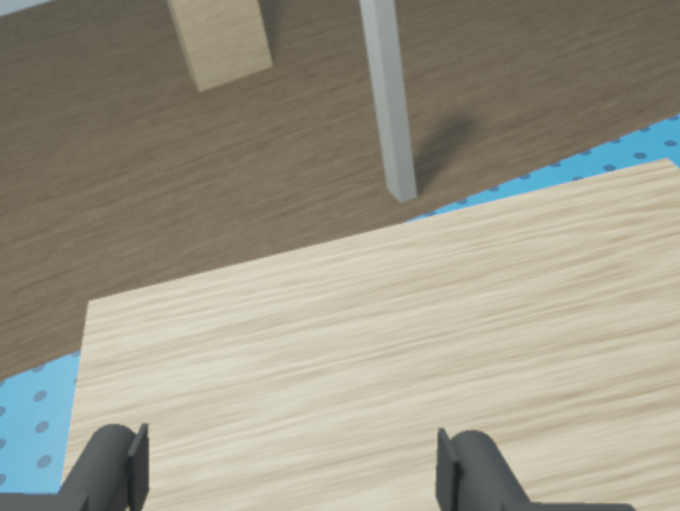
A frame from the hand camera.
how far away is the spot at (375,243) from the camera in this shot
Give it in cm. A rough figure will do. -> 30
how far away is the spot at (354,268) from the camera in this shot
Give it in cm. A rough figure will do. -> 29
what's the side-to-side gap from the fingers to the spot at (375,243)
Give it in cm. A rough figure will do. -> right by 4
